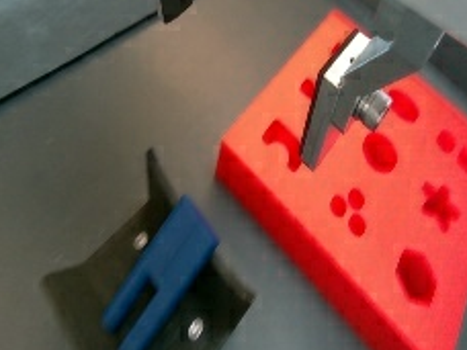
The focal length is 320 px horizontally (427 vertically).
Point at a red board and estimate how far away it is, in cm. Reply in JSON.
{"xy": [377, 195], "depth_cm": 30.4}
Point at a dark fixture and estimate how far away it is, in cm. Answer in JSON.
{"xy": [89, 287], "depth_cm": 26.5}
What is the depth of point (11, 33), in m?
0.338
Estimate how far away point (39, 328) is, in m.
0.257
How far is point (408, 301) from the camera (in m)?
0.262
